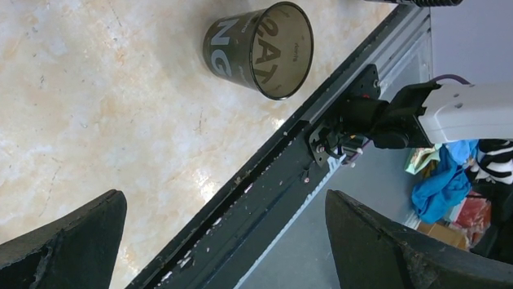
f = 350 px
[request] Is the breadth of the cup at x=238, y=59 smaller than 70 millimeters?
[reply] No
